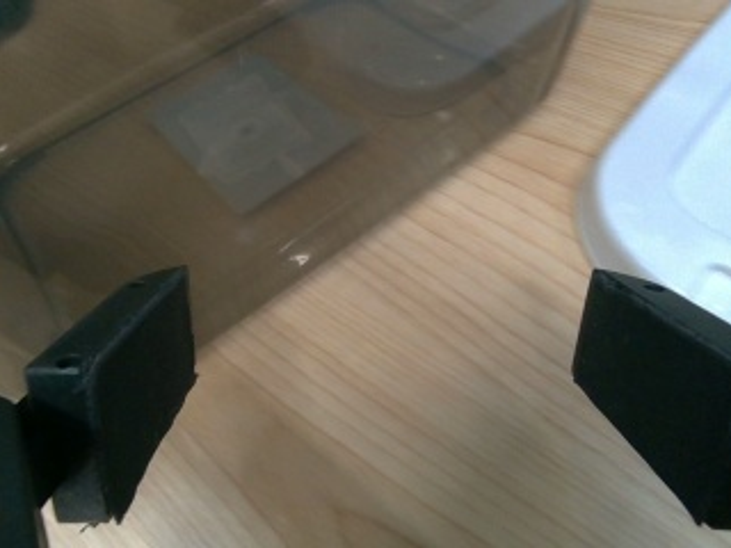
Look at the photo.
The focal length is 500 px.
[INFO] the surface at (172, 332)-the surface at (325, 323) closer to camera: the surface at (172, 332)
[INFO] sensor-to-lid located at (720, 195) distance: 14 centimetres
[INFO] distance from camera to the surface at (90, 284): 14 centimetres
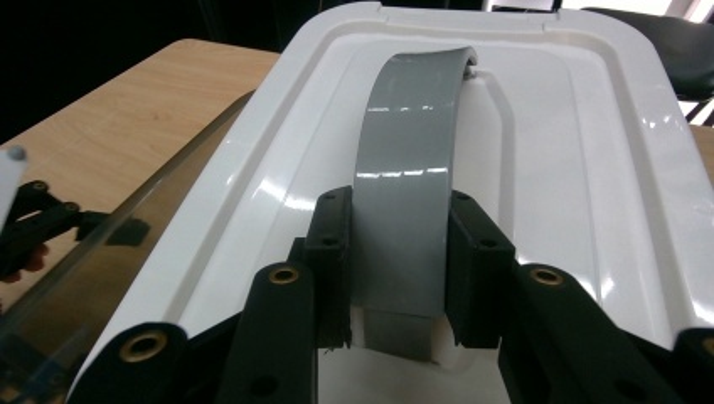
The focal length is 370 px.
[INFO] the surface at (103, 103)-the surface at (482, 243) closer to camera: the surface at (482, 243)
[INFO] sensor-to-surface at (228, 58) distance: 56 centimetres
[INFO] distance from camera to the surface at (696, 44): 90 centimetres
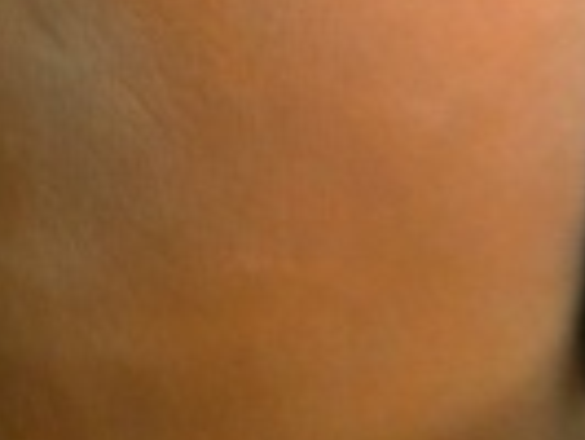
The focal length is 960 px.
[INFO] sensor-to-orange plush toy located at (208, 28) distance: 8 centimetres
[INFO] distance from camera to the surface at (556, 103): 9 centimetres
